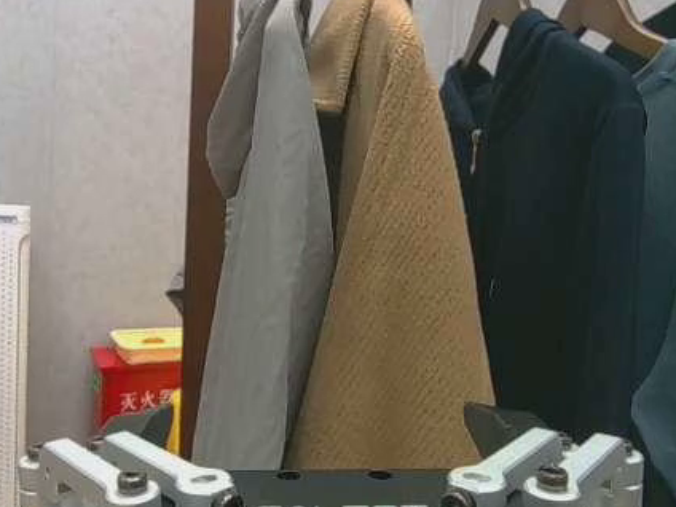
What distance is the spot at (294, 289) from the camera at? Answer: 368 mm.
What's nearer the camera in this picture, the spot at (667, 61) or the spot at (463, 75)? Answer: The spot at (667, 61).
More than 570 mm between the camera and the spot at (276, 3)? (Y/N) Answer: N.
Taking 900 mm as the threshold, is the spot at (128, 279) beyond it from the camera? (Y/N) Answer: Y.
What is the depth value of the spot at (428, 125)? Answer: 407 mm.
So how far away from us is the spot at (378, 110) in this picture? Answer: 424 mm.
